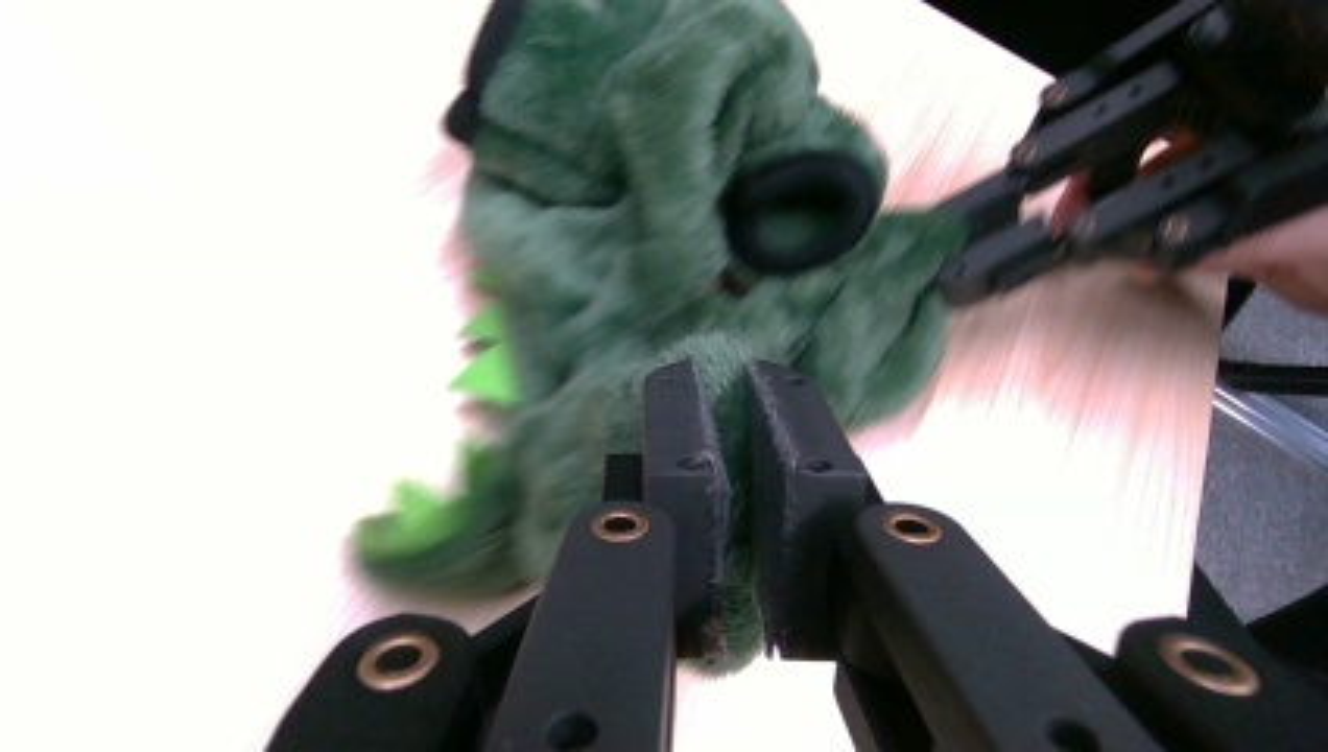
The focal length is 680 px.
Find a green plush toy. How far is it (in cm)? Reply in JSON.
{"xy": [681, 236], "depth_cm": 17.8}
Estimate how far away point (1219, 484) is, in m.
1.06
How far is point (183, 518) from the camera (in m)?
0.17
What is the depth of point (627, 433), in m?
0.14
